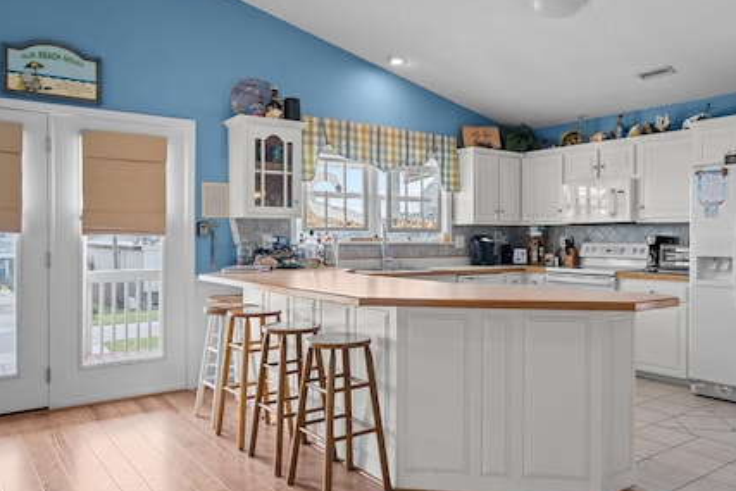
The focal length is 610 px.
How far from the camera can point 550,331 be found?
2663 mm

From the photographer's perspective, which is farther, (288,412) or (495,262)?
(495,262)

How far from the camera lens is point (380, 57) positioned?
549 cm

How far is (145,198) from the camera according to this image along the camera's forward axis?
14.9 feet

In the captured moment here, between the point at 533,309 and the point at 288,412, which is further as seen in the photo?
the point at 288,412

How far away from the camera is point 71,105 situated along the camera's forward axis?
432 cm

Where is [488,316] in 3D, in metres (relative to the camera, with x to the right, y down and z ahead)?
(0.55, 0.32, 2.73)

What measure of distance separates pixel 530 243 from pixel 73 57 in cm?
464

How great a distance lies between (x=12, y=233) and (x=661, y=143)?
5.02 m

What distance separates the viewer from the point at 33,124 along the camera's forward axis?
13.8 ft

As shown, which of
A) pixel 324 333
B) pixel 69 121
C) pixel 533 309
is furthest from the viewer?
pixel 69 121

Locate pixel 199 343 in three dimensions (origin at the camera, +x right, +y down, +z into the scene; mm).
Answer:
(-1309, 764, 4842)

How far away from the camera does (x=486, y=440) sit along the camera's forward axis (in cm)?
275

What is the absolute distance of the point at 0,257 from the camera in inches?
162

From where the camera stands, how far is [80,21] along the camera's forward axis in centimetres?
435

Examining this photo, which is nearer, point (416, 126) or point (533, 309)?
point (533, 309)

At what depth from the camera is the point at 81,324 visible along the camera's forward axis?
4.42 meters

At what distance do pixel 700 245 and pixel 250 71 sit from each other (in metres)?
3.76

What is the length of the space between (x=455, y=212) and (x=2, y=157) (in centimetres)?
394

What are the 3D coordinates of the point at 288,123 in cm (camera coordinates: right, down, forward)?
(-63, -99, 493)

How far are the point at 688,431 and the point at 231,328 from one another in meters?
2.88

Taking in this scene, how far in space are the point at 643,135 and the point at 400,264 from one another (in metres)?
2.50

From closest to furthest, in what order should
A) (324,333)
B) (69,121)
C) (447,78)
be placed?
(324,333) → (69,121) → (447,78)
